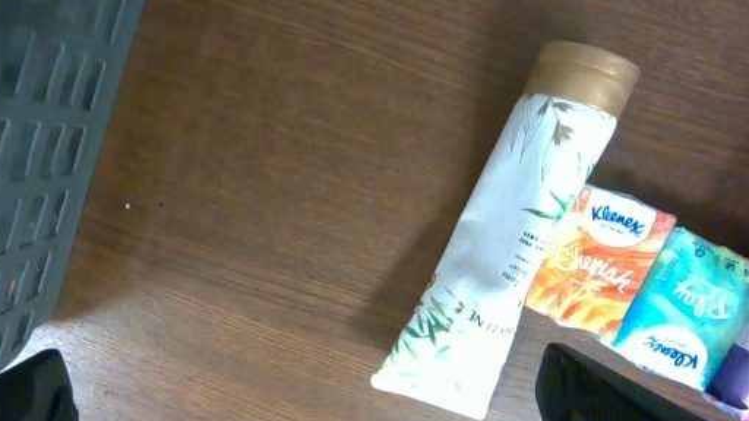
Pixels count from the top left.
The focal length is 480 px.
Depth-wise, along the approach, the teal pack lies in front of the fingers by thirteen centimetres.
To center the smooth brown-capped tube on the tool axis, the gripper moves thirteen centimetres right and three centimetres up.
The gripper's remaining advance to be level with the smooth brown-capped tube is seventeen centimetres.
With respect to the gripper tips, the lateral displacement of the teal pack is twenty-one centimetres right.
